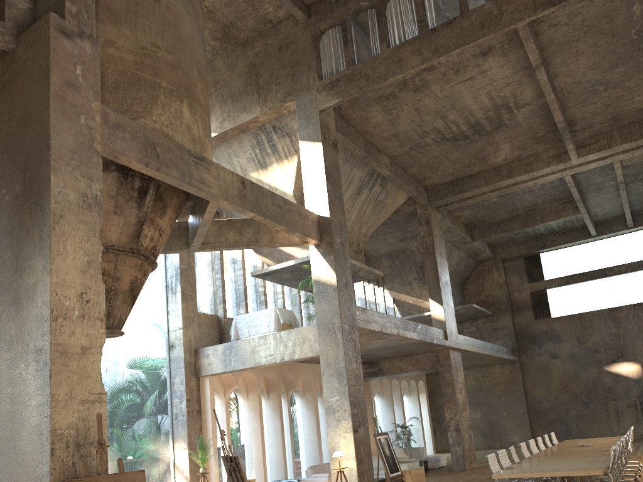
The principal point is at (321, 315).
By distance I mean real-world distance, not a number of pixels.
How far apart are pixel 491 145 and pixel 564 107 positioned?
2239 millimetres

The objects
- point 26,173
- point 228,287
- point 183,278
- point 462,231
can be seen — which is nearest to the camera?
point 26,173

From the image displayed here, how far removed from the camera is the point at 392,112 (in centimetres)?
1396

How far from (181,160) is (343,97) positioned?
504 cm

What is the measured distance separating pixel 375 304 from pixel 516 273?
7.49m

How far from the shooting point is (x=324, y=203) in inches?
478

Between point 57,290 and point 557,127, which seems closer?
point 57,290

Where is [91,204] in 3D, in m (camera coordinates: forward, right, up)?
(6.00, -2.49, 1.21)

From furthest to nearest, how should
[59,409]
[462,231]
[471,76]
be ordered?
[462,231], [471,76], [59,409]

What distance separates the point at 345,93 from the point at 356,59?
3.29 feet

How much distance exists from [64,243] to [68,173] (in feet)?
2.60

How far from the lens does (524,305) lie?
25.9 m

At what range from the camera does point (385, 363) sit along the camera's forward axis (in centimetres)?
1891

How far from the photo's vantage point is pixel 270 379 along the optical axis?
1652 centimetres

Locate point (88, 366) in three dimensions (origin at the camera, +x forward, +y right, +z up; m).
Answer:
(5.59, -2.36, -0.51)

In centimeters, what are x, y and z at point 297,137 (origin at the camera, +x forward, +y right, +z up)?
(1374, -59, 443)

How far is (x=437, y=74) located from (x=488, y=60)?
112 cm

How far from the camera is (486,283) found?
87.3 ft

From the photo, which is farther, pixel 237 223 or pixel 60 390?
pixel 237 223

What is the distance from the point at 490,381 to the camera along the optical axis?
2598 centimetres

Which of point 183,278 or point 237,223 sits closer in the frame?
point 237,223

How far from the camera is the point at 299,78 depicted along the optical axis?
12937 mm

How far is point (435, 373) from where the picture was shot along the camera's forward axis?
90.0ft
